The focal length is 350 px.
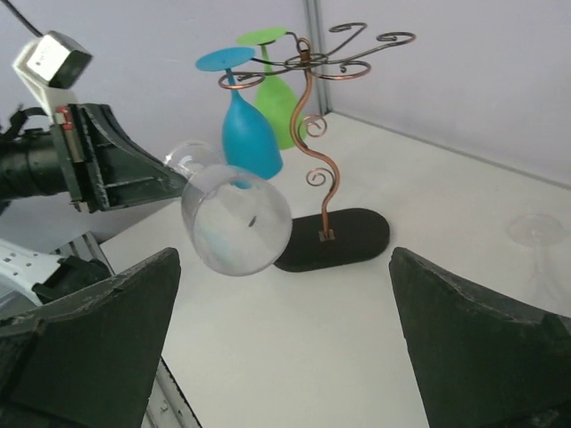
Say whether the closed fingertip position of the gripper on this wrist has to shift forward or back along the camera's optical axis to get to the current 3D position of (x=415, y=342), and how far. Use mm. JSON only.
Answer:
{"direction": "back", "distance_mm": 29}

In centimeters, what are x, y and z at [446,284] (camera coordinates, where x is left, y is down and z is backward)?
(-4.6, 2.1, -10.1)

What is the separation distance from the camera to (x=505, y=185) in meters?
0.66

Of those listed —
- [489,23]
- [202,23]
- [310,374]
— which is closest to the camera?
[310,374]

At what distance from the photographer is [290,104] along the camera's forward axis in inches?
21.18

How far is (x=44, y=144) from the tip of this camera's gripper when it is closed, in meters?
0.29

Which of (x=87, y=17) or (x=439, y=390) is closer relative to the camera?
(x=439, y=390)

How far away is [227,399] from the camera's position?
449 millimetres

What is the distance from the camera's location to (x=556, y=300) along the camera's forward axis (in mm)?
473

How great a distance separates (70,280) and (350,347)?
39.4cm

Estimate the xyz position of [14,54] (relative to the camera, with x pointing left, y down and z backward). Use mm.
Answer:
(465, -270, -587)

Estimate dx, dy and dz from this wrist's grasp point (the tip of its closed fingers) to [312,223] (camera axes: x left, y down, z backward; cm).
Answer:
(-4.7, 0.1, -49.9)

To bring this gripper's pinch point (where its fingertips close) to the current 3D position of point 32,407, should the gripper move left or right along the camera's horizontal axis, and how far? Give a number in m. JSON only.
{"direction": "left", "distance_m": 0.046}

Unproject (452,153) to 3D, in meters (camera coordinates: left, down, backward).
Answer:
(-0.365, -0.133, -0.769)

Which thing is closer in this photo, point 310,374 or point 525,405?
point 525,405

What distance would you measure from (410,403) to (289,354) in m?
0.16

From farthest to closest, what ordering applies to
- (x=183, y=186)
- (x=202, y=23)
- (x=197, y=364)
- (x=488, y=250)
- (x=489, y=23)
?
(x=202, y=23), (x=489, y=23), (x=488, y=250), (x=197, y=364), (x=183, y=186)

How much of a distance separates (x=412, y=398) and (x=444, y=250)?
0.25m

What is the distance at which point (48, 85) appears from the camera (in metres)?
0.29

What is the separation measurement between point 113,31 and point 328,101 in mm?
604

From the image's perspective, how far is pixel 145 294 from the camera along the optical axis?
0.11 meters

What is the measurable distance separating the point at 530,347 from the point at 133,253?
0.73 m

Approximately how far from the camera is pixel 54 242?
2.487 ft

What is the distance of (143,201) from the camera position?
0.34m

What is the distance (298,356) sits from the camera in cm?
47.8

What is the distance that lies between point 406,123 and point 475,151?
0.19 meters
